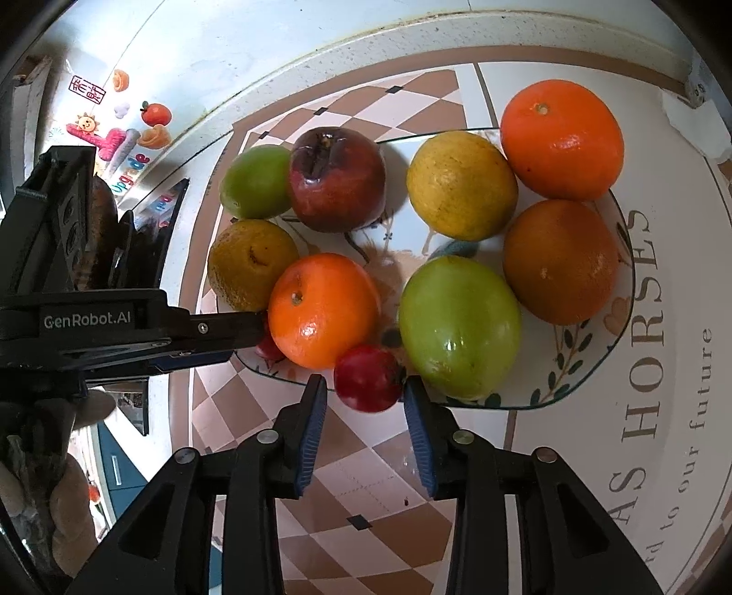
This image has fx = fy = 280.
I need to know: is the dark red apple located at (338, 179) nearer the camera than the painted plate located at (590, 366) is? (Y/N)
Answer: N
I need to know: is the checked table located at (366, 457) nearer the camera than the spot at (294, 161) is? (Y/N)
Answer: N
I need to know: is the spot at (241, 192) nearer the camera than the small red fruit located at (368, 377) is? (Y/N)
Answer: N
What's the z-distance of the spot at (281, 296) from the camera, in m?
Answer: It's roughly 0.138 m from the lens.
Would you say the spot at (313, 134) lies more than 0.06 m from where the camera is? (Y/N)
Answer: Y
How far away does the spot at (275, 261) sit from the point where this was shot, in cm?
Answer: It's 15.8 cm away.
